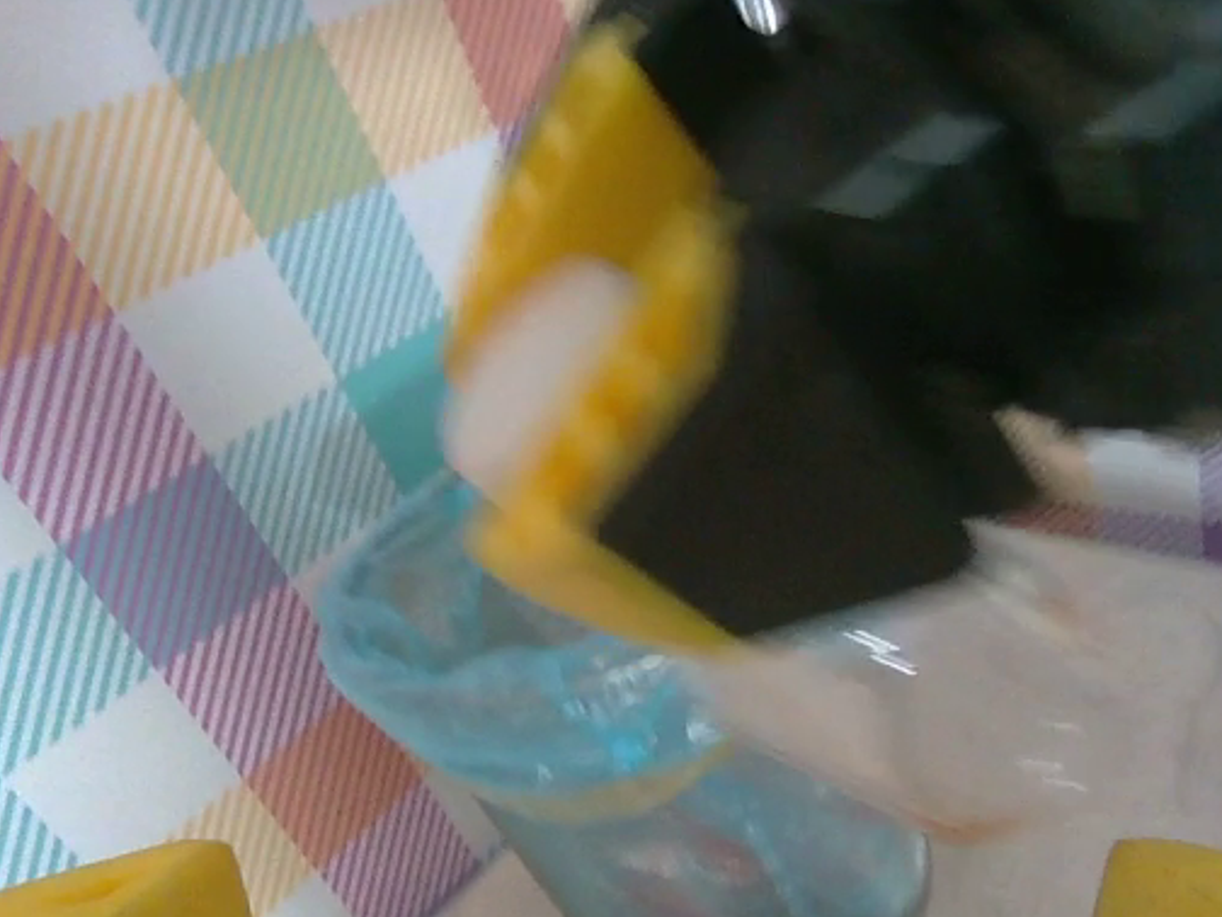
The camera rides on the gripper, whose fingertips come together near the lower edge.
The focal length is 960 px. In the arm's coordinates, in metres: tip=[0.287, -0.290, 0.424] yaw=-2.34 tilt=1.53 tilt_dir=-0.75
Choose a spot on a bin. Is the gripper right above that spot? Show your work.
Bin: pixel (701, 869)
Where the gripper would land: below the image
Offset right in the image ≈ -0.069 m
Offset up in the image ≈ 0.234 m
Image right, in the arm's axes = (cos(yaw), sin(yaw)) = (cos(-2.34), sin(-2.34)) = (-0.696, -0.718)
Image up, in the arm's axes = (-sin(yaw), cos(yaw)) = (0.718, -0.696)
Move = offset right × image right + offset up × image up = -0.069 × (-0.696, -0.718) + 0.234 × (0.718, -0.696) = (0.216, -0.113) m
Goal = tip + move = (0.287, -0.290) + (0.216, -0.113) = (0.503, -0.403) m
Distance to move = √(0.216² + (-0.113)²) = 0.244 m
Lined up (within 0.02 m)? 0.244 ≥ 0.02, so no
